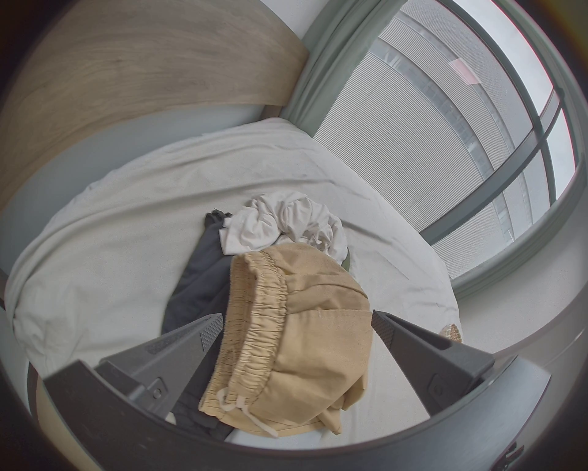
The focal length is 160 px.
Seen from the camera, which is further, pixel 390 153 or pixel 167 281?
pixel 390 153

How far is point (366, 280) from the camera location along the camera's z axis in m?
0.435

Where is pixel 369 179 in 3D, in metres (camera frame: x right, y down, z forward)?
(0.595, -0.436, 1.123)

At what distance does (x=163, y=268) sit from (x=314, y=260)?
23.1cm

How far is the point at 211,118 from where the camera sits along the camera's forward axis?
0.471m

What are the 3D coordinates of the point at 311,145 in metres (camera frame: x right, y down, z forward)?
(0.109, -0.522, 0.846)

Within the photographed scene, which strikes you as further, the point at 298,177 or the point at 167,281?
the point at 298,177

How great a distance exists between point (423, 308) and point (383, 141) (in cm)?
105.5

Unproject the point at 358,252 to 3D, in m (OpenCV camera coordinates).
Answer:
(0.210, 0.053, 0.485)

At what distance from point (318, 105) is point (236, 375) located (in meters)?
1.185

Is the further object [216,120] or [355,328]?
[216,120]

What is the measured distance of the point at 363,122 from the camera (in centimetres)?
88.2

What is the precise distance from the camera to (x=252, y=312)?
125mm

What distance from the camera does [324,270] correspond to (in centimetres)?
18.2

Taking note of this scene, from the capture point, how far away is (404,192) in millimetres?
1097

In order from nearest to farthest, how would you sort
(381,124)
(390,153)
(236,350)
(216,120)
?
(236,350), (216,120), (381,124), (390,153)

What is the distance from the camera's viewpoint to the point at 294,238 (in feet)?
1.049

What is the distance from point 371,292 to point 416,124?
1.157m

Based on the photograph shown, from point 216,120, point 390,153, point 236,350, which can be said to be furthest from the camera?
point 390,153

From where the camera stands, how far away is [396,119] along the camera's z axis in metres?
0.798

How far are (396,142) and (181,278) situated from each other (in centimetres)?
133.7

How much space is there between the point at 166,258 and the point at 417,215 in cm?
164.6

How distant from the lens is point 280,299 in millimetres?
136
